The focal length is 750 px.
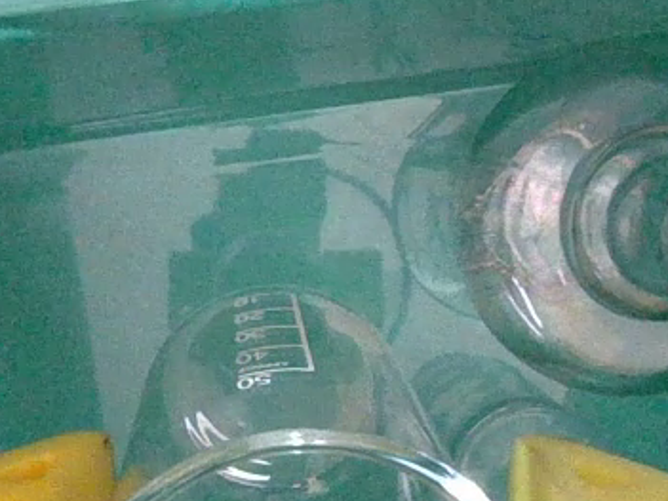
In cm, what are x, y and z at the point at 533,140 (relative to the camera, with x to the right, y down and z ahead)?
(4.2, -2.3, 15.7)

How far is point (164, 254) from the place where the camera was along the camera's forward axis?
0.668 ft

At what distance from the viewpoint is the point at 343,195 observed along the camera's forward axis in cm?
20.6

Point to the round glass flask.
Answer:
(613,252)

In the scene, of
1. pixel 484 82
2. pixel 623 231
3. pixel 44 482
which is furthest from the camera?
pixel 484 82

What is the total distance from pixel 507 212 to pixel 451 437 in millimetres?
82

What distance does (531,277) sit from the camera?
0.16 meters

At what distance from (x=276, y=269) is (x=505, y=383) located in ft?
0.24

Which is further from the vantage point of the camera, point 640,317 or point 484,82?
point 484,82

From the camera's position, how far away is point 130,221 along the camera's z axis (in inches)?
7.96

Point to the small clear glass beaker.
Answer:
[273,399]

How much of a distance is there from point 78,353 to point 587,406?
14.3 centimetres

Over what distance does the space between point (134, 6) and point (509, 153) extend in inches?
3.83

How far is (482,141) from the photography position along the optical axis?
0.17 m

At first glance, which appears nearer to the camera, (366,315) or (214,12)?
(214,12)

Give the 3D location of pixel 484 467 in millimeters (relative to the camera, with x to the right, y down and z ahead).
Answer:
(42, 61, 216)

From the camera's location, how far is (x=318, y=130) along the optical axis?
0.20m

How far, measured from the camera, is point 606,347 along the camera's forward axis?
0.16m

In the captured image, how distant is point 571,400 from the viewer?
218 mm
